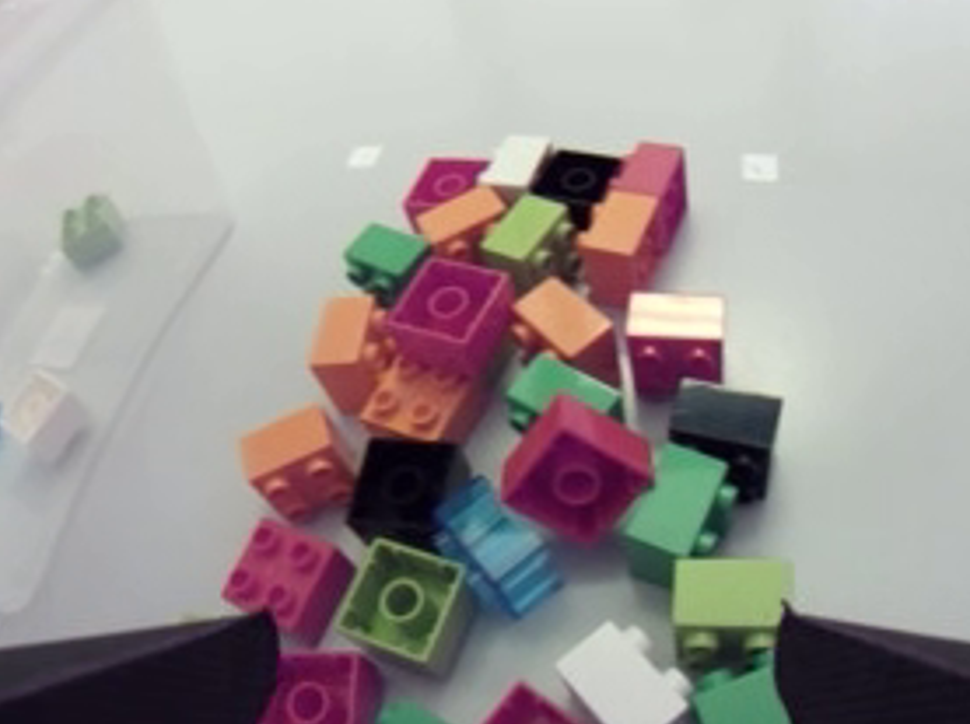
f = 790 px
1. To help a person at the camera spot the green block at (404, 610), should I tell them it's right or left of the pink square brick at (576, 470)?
Left.
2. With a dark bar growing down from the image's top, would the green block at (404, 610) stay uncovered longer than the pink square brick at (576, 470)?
Yes.
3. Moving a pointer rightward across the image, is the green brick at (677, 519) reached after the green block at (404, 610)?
Yes.
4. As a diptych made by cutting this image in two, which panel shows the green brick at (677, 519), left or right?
Right.
